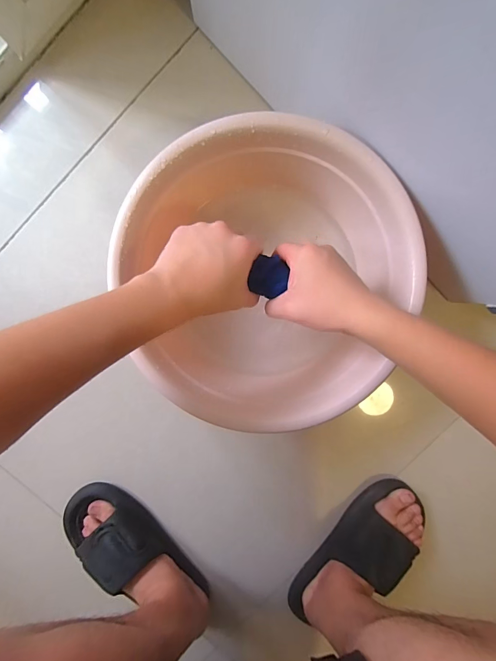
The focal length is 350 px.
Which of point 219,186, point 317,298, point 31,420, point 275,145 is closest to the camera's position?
point 31,420

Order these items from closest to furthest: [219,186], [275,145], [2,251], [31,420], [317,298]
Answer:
1. [31,420]
2. [317,298]
3. [275,145]
4. [219,186]
5. [2,251]

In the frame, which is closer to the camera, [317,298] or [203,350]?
[317,298]

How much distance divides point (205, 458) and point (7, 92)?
2.008 feet

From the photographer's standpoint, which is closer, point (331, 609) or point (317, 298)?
point (317, 298)

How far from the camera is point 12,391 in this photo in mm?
238

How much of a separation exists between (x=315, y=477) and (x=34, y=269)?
0.548 metres

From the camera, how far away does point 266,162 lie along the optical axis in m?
0.459

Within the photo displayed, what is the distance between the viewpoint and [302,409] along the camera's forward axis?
41.8 cm

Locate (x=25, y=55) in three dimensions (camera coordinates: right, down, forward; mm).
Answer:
(-297, -368, 465)

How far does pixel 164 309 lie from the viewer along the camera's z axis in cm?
30.5

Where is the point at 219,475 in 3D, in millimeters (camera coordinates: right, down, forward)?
(-48, 239, 573)

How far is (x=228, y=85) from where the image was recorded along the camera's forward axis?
51.3 cm

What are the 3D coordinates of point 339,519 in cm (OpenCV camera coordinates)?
(15.0, 30.9, 56.8)

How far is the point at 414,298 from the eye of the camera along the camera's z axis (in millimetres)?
400

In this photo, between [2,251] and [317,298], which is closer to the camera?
[317,298]

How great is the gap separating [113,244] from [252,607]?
2.035ft

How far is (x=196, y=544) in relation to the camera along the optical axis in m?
0.579

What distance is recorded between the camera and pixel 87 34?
49.0 cm

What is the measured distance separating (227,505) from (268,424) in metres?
0.255

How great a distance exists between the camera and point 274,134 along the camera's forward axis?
0.382 meters

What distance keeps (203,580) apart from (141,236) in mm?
563

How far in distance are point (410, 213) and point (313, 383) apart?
0.749 ft
